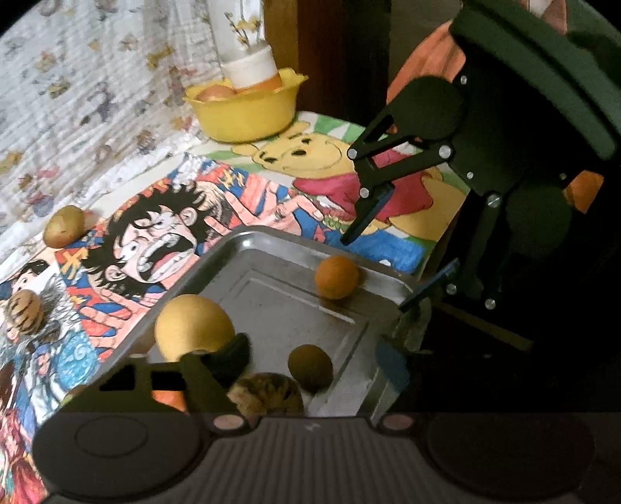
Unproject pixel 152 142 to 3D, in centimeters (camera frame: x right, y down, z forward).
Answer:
(-29.3, -23.2, 42.8)

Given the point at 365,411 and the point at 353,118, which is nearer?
the point at 365,411

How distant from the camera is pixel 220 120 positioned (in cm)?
40.1

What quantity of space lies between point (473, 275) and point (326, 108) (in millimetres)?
572

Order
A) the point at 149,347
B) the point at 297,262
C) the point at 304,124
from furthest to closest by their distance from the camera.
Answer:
the point at 304,124, the point at 297,262, the point at 149,347

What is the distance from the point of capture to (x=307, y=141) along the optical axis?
1.464 ft

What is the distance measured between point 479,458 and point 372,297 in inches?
7.73

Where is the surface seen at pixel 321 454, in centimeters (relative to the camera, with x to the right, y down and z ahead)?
(0.2, 3.7, 4.9)

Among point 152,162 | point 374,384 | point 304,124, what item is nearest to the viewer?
point 374,384

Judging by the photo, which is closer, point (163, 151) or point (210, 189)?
point (210, 189)

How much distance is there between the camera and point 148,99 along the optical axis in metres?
0.365

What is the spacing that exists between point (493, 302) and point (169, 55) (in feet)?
1.872

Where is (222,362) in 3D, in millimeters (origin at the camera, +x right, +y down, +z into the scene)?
(-37, 38, 109)

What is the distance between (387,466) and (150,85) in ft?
1.786

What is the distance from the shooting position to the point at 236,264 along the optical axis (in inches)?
10.70

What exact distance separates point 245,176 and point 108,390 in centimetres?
30.9

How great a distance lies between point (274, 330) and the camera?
0.735 feet

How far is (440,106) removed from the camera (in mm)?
133

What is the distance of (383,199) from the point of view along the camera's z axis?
0.187 metres

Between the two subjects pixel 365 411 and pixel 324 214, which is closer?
pixel 365 411

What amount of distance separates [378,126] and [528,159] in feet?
0.309

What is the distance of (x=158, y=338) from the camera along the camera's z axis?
168 mm

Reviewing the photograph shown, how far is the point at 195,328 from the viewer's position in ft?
0.560
